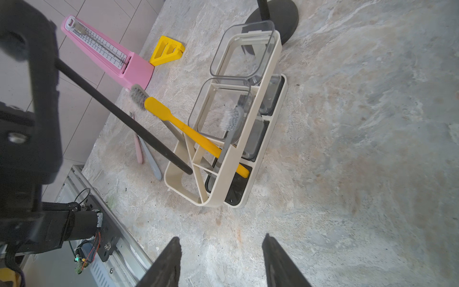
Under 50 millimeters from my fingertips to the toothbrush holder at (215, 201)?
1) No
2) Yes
1)
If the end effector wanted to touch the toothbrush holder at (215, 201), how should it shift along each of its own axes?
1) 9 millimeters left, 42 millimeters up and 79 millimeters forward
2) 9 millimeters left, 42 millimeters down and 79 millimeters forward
2)
